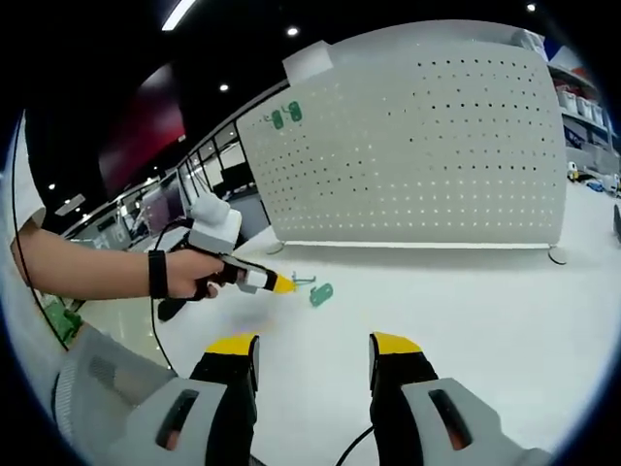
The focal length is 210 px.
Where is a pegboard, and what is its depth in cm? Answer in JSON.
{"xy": [437, 155], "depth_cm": 27.1}
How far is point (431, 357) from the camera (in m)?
0.172
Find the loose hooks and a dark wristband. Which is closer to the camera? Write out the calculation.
Loose hooks: at (321, 293), depth ≈ 31.7 cm
Dark wristband: at (157, 275), depth ≈ 18.7 cm
Comparison: 18.7 < 31.7
Closer: dark wristband
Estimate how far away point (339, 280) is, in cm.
36.1
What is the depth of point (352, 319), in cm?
26.7
